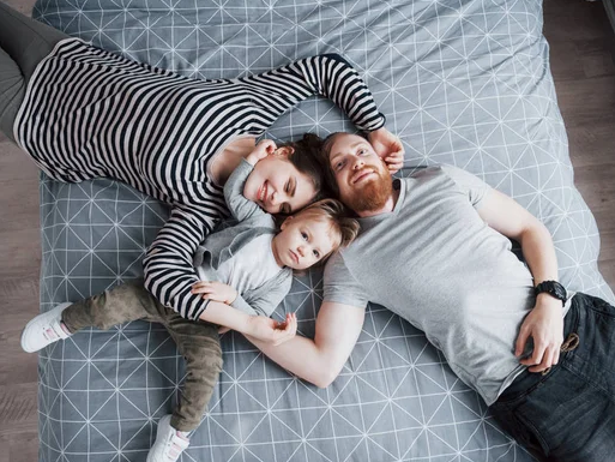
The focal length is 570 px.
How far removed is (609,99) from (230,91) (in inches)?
57.6

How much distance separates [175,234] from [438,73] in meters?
0.84

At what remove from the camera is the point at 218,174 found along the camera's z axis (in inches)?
56.7

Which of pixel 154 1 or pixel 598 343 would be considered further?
pixel 154 1

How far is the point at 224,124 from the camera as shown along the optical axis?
142cm

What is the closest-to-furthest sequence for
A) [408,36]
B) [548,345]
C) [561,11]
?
[548,345] → [408,36] → [561,11]

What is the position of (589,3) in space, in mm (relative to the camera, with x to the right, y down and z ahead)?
(1097, -887, 2212)

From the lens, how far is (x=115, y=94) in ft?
4.74

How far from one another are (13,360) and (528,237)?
1.55m

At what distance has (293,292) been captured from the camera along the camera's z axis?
1.43 metres

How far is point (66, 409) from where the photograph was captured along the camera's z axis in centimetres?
136

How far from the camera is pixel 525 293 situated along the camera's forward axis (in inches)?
53.1

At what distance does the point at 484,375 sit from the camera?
1.31m

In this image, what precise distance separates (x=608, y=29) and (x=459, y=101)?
1.05m

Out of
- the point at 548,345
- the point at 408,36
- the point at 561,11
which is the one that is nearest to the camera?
the point at 548,345

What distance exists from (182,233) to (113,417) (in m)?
0.46

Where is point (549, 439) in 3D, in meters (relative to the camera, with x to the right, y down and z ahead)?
(0.53, 0.46, 1.26)

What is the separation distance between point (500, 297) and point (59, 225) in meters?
1.12

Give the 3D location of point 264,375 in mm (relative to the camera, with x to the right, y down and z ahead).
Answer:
(-103, 342, 1360)

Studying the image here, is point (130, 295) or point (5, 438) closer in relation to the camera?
point (130, 295)

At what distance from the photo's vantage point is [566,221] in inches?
58.9

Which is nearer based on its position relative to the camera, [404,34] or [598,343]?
[598,343]

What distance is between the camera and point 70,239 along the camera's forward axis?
1459 millimetres
